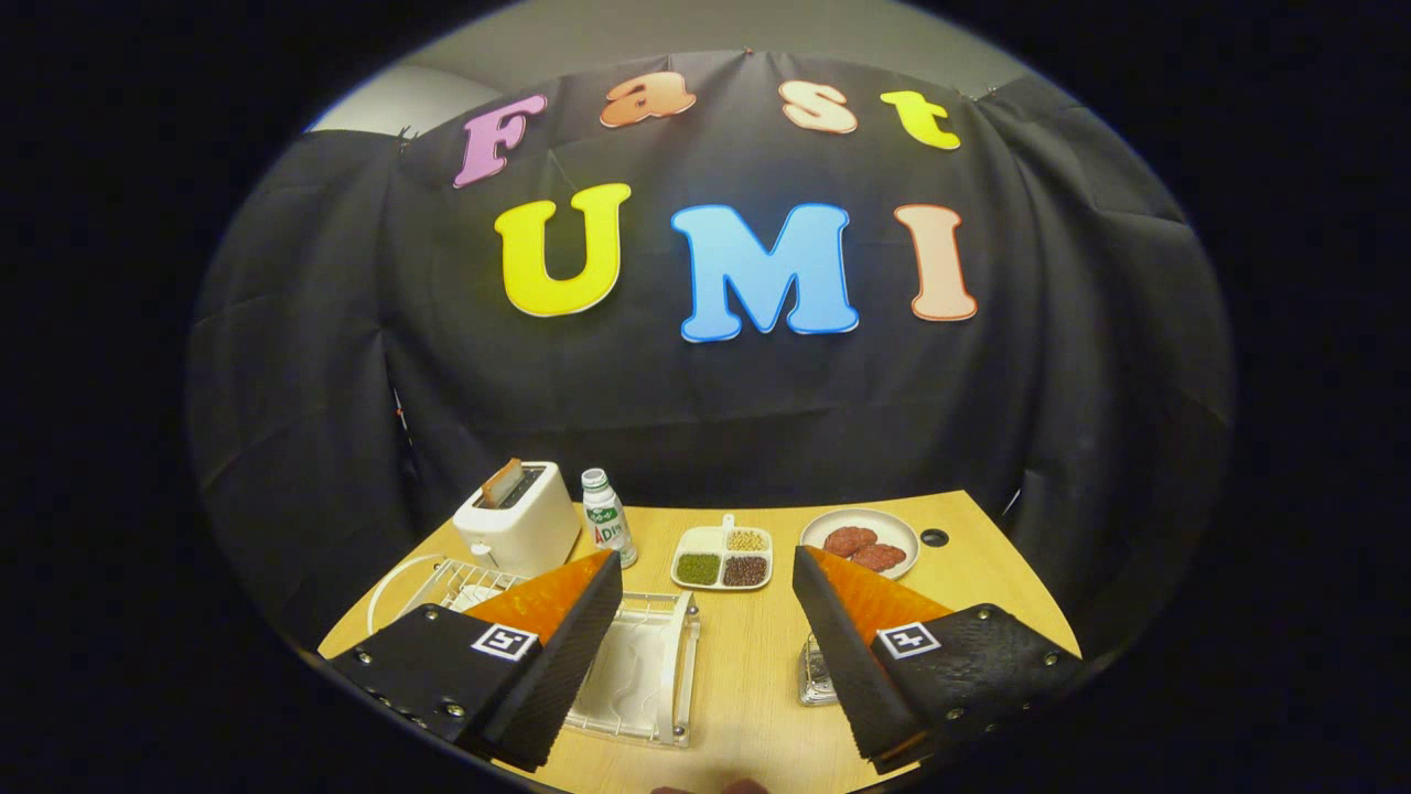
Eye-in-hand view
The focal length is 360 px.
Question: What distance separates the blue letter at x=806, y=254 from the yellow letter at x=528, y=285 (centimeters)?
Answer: approx 56.7 cm

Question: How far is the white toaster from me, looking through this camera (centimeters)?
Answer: Roughly 44.4 cm.

